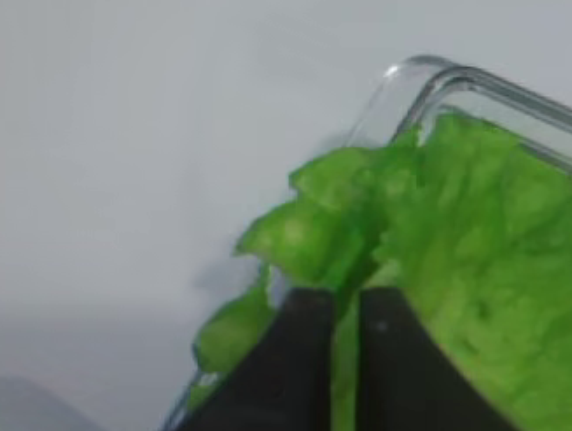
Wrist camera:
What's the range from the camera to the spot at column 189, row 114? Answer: Around 26.9 cm.
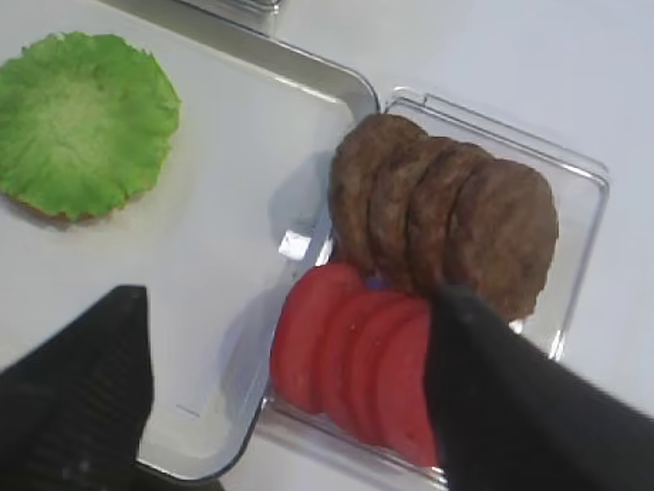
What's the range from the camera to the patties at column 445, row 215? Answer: Around 36.8 cm.
